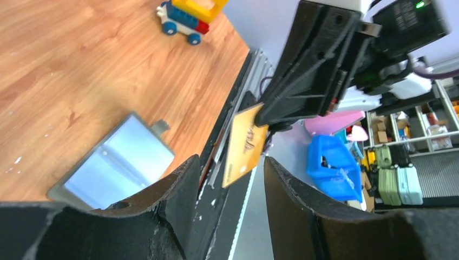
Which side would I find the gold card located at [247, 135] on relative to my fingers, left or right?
right

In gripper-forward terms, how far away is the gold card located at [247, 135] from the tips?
5.0 centimetres

